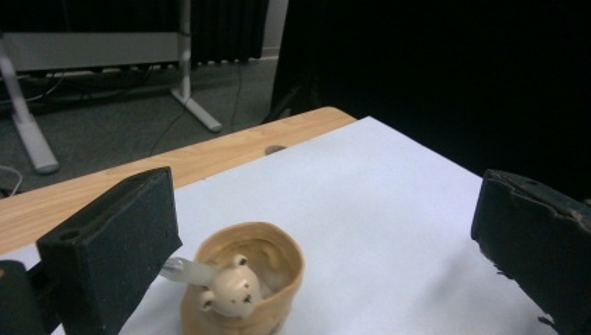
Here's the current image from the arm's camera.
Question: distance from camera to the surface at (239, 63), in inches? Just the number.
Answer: 97.9

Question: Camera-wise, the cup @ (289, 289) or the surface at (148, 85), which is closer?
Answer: cup @ (289, 289)

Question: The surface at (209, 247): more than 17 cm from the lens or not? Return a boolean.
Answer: True

